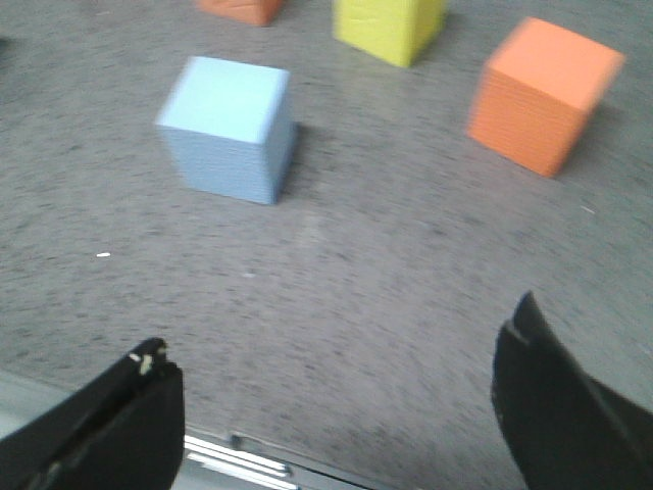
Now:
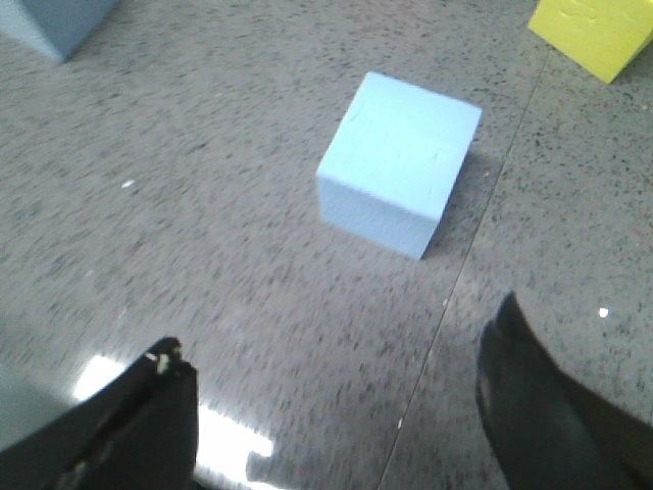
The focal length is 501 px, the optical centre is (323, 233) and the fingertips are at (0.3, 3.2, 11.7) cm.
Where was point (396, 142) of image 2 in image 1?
[224, 98]
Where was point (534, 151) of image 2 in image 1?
[354, 119]
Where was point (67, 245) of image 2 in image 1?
out of view
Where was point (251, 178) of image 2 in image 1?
[122, 164]
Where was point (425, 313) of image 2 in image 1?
[281, 243]
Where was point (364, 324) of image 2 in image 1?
[231, 258]
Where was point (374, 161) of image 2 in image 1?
[208, 112]
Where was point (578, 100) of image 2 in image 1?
[383, 82]
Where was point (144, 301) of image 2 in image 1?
[31, 267]
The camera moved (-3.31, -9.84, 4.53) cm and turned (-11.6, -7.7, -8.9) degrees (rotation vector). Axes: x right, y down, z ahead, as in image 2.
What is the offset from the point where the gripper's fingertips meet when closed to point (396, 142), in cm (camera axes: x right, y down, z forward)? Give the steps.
Match in image 1: (224, 98)
Lens distortion: small
Without the rotation = (224, 98) rotated by (11.6, 7.7, 8.9) degrees = (319, -25)
Shift in y = -25 - 142 = -167 px
Pixels from centre = -25 - 233 = -258 px
Depth = (focal length * move down - pixels from centre * move ahead) / shift = (501 * (-9.84) - (-258) * 4.53) / (-167) = (-4929.84 - (-1168.74)) / (-167) = -3761.1 / (-167) = 22.5 cm
Right of the camera = (x - centre x) * depth / focal length = (396 - 323) * 22.5 / 501 = 3.3 cm
Down from the camera = (y - centre y) * depth / focal length = (142 - 233) * 22.5 / 501 = -4.1 cm
From the fingertips = (right, down, depth) - fingertips = (3.3, -4.1, 22.5) - (0.3, 3.2, 11.7) = (3.0, -7.3, 10.8) cm
Would the fingertips close on that exact spot? no
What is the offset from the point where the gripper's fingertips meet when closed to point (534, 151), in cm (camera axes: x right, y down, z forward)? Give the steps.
Match in image 1: (354, 119)
Lens distortion: small
Without the rotation = (354, 119) rotated by (11.6, 7.7, 8.9) degrees = (455, 15)
Shift in y = 15 - 151 = -136 px
Pixels from centre = 15 - 233 = -218 px
Depth = (focal length * move down - pixels from centre * move ahead) / shift = (501 * (-9.84) - (-218) * 4.53) / (-136) = (-4929.84 - (-987.54)) / (-136) = -3942.3 / (-136) = 29.0 cm
Right of the camera = (x - centre x) * depth / focal length = (534 - 323) * 29.0 / 501 = 12.2 cm
Down from the camera = (y - centre y) * depth / focal length = (151 - 233) * 29.0 / 501 = -4.7 cm
From the fingertips = (right, down, depth) - fingertips = (12.2, -4.7, 29.0) - (0.3, 3.2, 11.7) = (11.9, -7.9, 17.3) cm
Would the fingertips close on that exact spot? no
